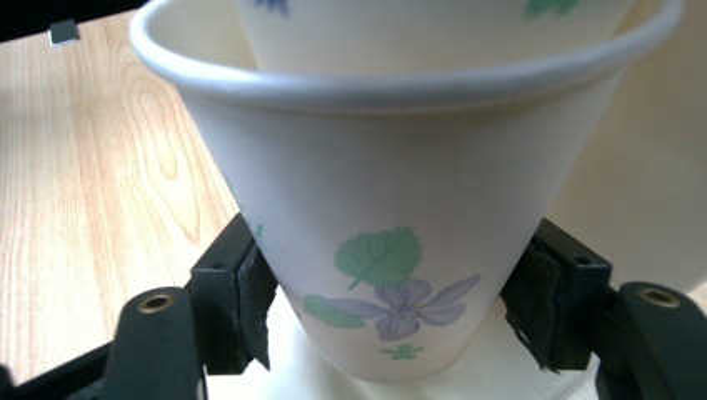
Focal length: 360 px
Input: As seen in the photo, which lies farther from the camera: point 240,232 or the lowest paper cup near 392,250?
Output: point 240,232
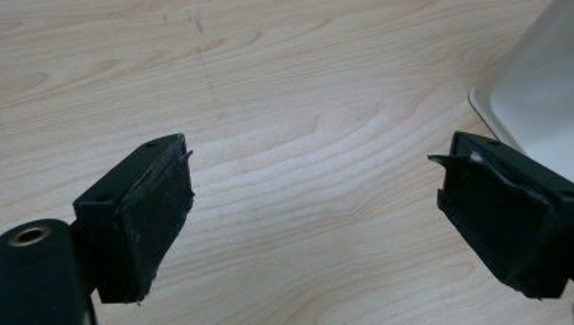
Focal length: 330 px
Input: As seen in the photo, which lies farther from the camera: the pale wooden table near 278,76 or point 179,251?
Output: the pale wooden table near 278,76
